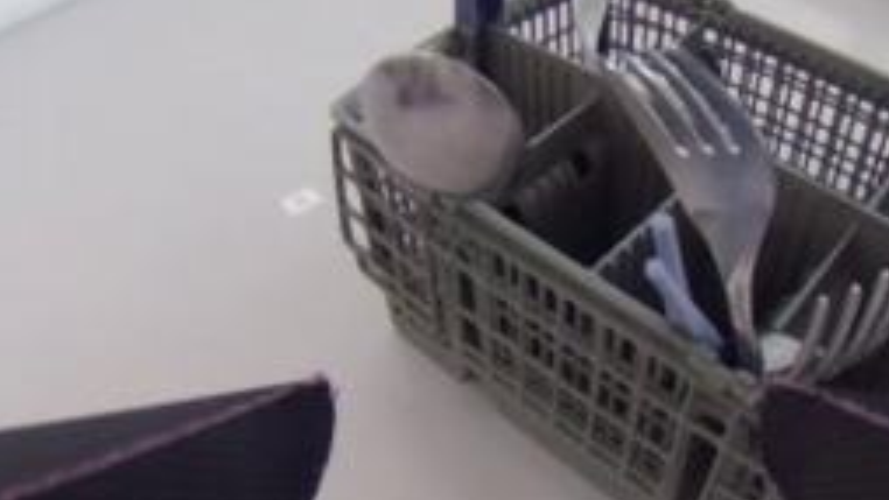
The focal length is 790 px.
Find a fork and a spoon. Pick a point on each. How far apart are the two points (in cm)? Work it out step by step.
Fork: at (694, 124), depth ~ 21.3 cm
Spoon: at (446, 124), depth ~ 23.3 cm
Gap across the image ~ 7.0 cm
Depth gap = 23.3 - 21.3 = 2.0 cm
Distance = sqrt(gap across the image**2 + depth gap**2) = sqrt(7.0**2 + 2.0**2) = 7.3 cm
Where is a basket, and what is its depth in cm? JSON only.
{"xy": [505, 274], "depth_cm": 24.3}
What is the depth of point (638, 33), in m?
0.344
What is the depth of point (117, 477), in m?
0.061
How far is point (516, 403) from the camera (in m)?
0.291
